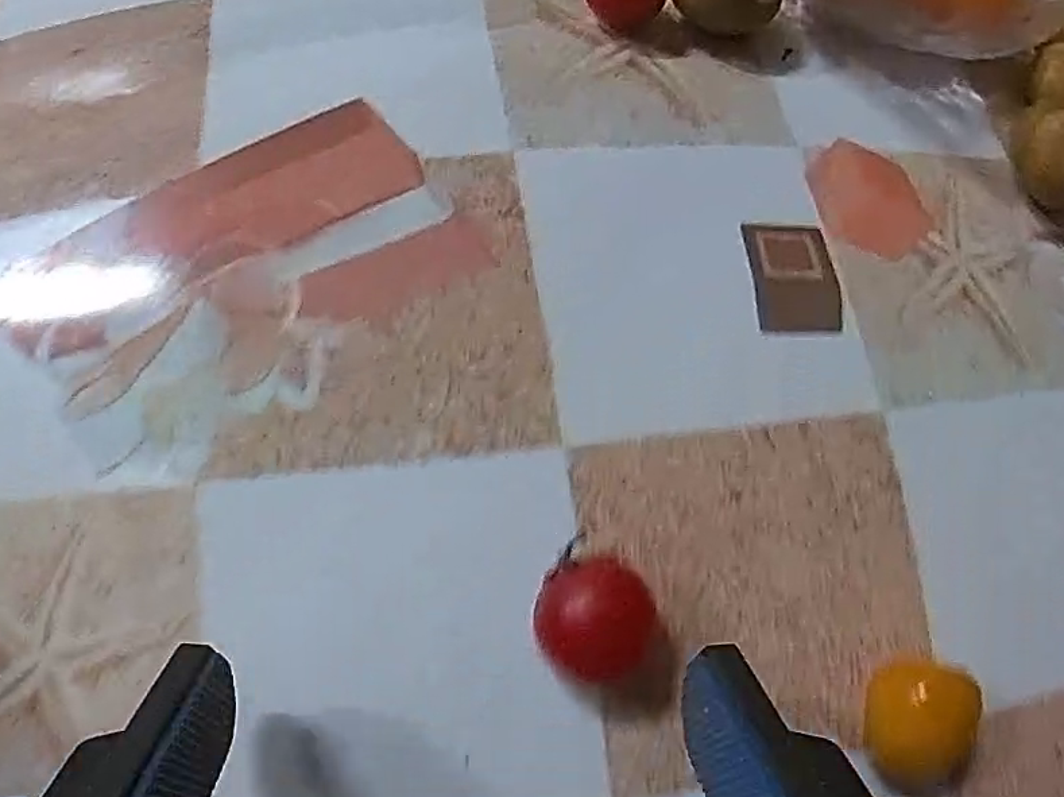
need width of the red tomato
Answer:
2 centimetres.
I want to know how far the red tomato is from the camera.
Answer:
12 centimetres.
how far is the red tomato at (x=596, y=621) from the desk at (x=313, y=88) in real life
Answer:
13 centimetres.
